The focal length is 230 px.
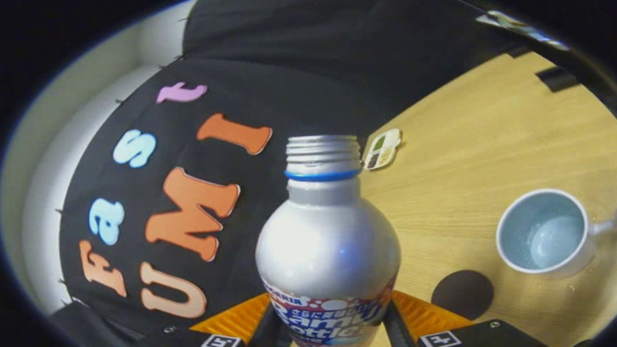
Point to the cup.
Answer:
[543, 232]

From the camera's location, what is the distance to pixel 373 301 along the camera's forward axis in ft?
0.243

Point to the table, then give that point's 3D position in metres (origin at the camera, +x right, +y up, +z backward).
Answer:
(500, 140), at (0.222, 0.059, -0.199)

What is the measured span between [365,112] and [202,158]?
1.634 ft

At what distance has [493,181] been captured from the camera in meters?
0.195

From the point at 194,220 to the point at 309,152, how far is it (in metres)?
0.616

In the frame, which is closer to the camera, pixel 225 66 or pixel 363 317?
pixel 363 317

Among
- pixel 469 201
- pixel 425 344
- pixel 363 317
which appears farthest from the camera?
pixel 469 201

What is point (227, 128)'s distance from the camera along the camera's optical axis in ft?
2.078

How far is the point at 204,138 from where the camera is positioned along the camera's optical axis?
61.7 cm

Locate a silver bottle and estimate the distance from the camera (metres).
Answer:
(328, 251), 0.071 metres

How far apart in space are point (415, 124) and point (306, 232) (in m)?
0.424

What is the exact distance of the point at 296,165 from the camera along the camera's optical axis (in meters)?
0.083

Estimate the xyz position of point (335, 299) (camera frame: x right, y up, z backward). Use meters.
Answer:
(0.009, -0.050, -0.069)

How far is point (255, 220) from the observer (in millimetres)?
616

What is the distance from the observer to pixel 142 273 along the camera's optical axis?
513 millimetres

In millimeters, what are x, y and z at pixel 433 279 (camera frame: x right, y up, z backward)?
(147, -137, -213)

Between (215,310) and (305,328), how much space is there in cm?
66.6

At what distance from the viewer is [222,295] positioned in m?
0.558

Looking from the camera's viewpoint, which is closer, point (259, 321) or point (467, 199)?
point (259, 321)
